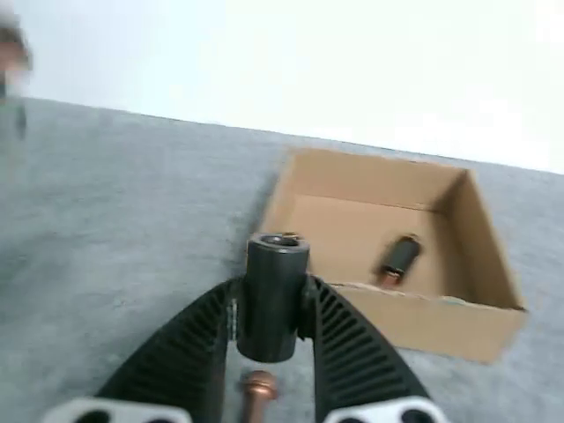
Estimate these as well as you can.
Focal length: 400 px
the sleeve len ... 4.0 cm
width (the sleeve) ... 1.9 cm
